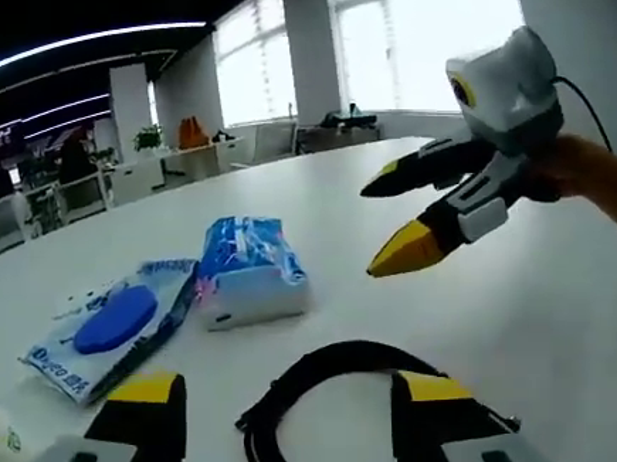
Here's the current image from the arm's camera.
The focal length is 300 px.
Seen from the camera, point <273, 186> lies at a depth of 77.0cm.
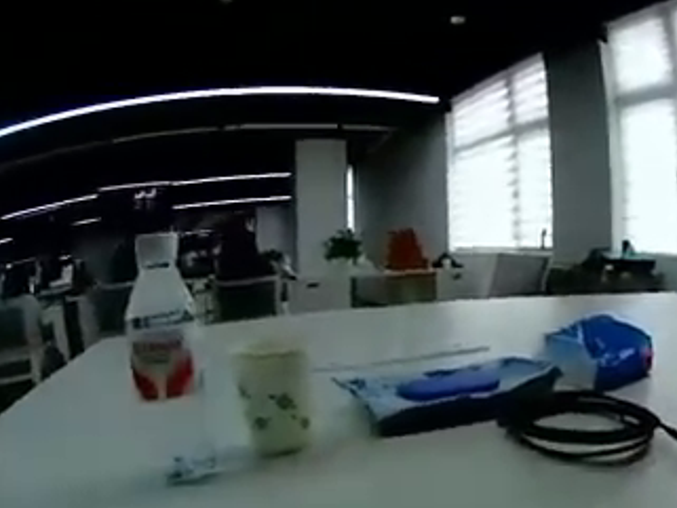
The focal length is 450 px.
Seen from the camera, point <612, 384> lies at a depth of 41.2cm.
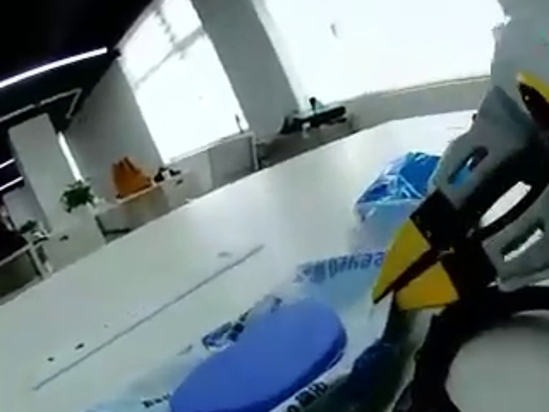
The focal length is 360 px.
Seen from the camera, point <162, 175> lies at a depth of 350.4cm.
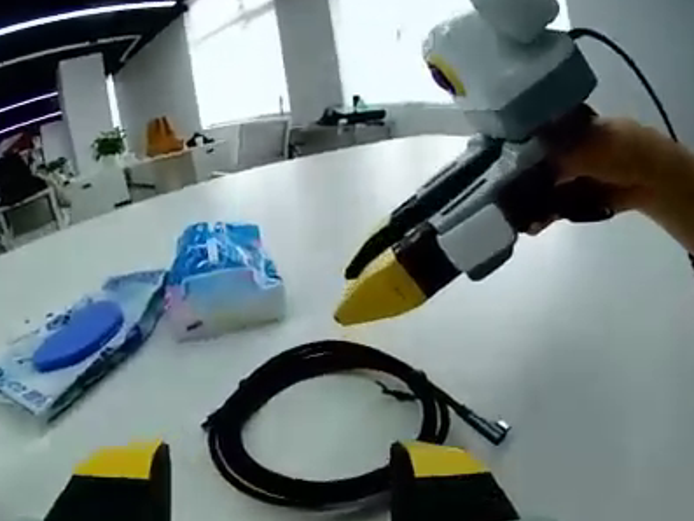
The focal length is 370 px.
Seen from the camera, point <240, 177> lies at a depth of 103.9cm.
